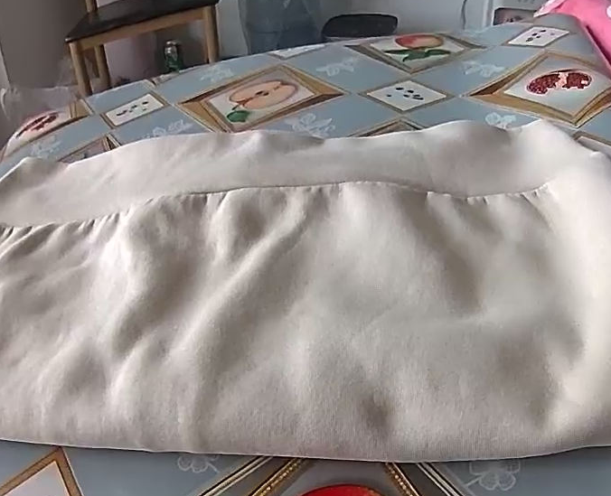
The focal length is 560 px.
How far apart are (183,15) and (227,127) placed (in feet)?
3.221

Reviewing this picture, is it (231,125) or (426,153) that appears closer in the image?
(426,153)

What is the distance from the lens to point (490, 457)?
0.203m

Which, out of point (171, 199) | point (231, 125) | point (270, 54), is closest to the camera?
point (171, 199)

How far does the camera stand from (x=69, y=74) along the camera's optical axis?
1.723 metres

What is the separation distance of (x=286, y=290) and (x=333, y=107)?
28.4 centimetres

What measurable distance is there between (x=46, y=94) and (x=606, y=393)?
1.673 m

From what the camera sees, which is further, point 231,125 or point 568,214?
point 231,125

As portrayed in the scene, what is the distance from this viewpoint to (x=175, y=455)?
0.239m

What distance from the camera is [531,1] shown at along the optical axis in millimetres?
1607

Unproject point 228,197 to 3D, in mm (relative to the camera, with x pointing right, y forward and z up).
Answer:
(-47, 331, 31)

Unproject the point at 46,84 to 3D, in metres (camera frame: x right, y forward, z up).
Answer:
(-0.883, 1.667, 0.570)

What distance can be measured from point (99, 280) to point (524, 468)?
0.829 feet

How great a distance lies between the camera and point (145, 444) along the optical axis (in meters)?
0.226

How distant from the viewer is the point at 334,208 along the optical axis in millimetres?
316

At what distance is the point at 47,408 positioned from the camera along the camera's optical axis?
0.790ft

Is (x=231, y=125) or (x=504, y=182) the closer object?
(x=504, y=182)

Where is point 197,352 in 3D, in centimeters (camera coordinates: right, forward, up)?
(-4.9, 24.3, -4.4)

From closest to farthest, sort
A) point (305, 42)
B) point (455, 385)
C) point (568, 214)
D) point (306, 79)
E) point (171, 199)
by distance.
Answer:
point (455, 385), point (568, 214), point (171, 199), point (306, 79), point (305, 42)

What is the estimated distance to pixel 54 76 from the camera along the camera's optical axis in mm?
1705

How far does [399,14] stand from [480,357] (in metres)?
1.927

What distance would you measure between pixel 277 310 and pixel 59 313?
137 millimetres

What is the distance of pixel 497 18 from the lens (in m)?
1.667
